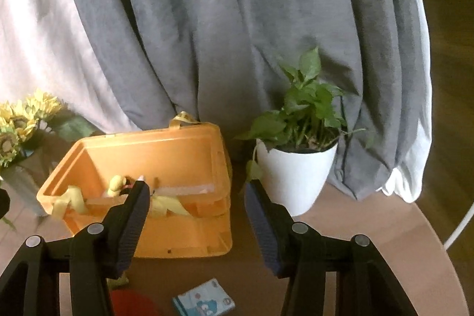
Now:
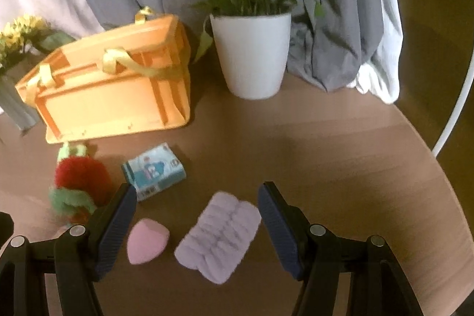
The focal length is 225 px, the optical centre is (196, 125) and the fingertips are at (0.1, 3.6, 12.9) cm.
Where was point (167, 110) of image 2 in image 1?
[211, 241]
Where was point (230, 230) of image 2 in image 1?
out of view
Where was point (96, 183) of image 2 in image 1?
out of view
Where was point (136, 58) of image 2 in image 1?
[190, 208]
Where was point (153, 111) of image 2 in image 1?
[196, 241]
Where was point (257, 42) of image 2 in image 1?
[305, 173]
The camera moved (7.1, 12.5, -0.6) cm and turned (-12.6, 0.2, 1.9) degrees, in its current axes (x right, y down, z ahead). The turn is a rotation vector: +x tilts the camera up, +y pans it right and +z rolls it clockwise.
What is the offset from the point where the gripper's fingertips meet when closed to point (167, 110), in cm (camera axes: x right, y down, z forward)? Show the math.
Same point in image 1: (211, 241)
Lens distortion: too large to triangulate
Estimated depth ≈ 34.5 cm
Right of the camera = (x - centre x) × depth / focal length = (167 - 196) × 34.5 / 225 = -4.4 cm
Down from the camera = (y - centre y) × depth / focal length = (110 - 125) × 34.5 / 225 = -2.3 cm
From the fingertips = (right, down, depth) - fingertips = (-4.4, -2.3, 34.5) - (0.1, 3.6, 12.9) = (-4.5, -5.9, 21.6) cm
Between the fingers? no
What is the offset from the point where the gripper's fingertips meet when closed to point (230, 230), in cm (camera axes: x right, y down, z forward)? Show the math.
Same point in image 1: out of view, so can't triangulate
Estimated depth ≈ 18.6 cm
Right of the camera ≈ 3.0 cm
Down from the camera ≈ 9.4 cm
From the fingertips = (right, down, depth) - fingertips = (3.0, 9.4, 18.6) - (0.1, 3.6, 12.9) = (2.9, 5.8, 5.7) cm
Between the fingers? no
